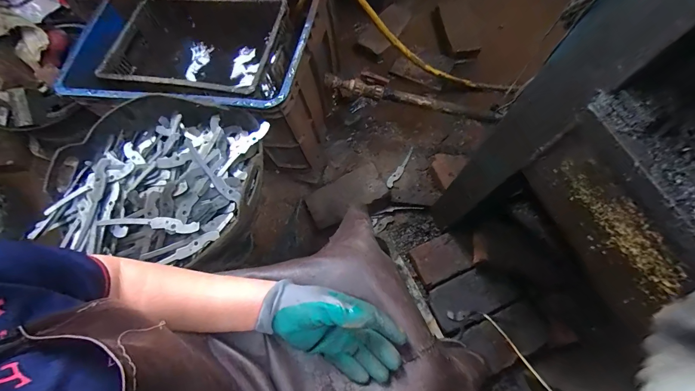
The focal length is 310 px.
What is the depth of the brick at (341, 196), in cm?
93.8
